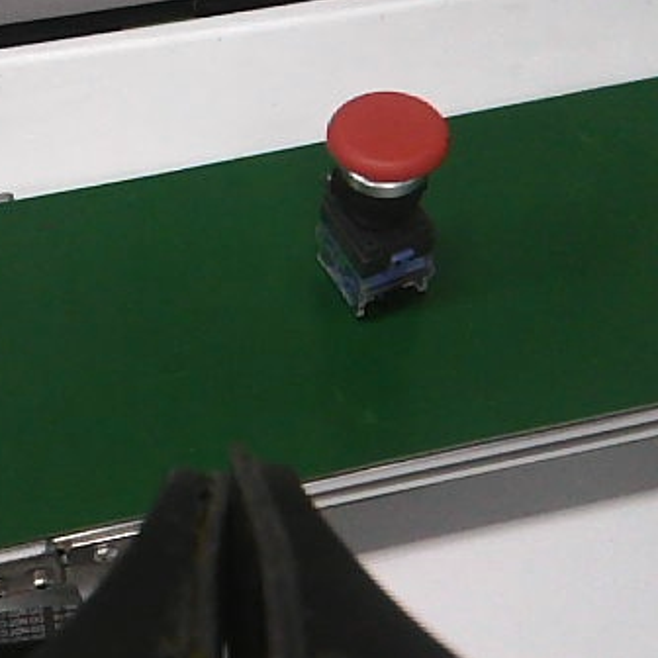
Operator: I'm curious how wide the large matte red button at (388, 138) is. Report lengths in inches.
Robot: Something like 1.4 inches.
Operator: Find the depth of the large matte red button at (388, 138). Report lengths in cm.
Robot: I'd estimate 29.7 centimeters.
